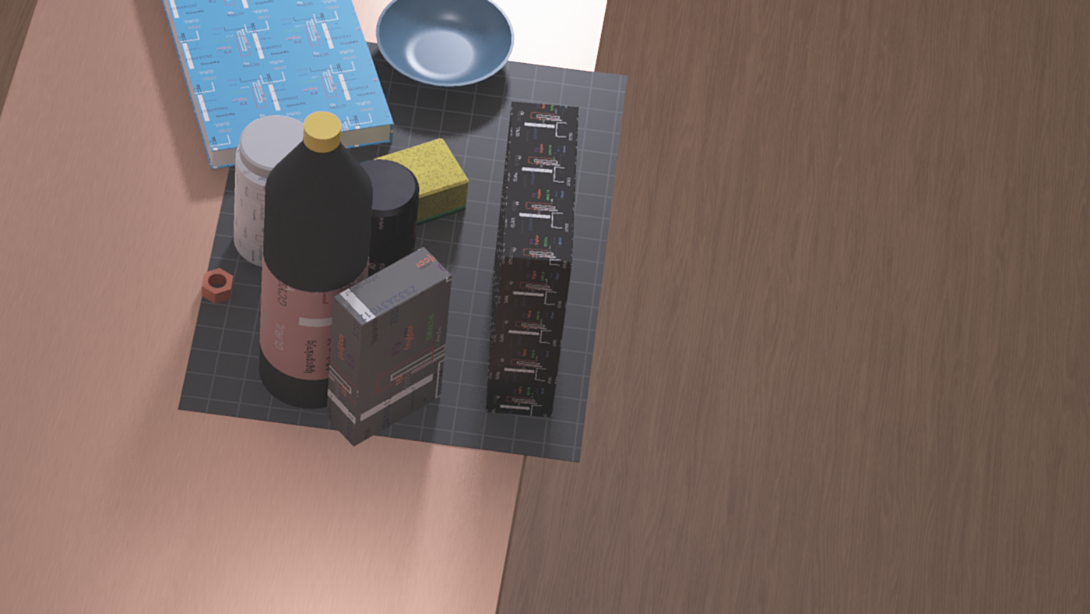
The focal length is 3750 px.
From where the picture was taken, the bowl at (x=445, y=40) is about 3.48 metres away.
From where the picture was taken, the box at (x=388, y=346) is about 3.10 metres away.
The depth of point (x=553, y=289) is 3.08 metres.
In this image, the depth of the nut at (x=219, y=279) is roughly 3.27 metres.
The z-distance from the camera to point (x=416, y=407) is 3.20 metres.
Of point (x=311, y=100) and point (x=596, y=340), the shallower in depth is point (x=311, y=100).
